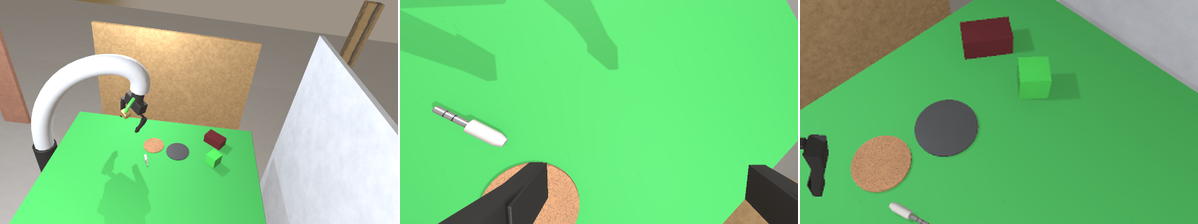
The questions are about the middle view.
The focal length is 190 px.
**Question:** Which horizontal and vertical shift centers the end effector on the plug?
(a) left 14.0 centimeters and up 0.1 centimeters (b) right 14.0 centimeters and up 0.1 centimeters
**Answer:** (a) left 14.0 centimeters and up 0.1 centimeters

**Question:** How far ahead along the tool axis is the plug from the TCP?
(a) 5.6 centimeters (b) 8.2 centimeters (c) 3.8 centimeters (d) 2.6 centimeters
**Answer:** (b) 8.2 centimeters

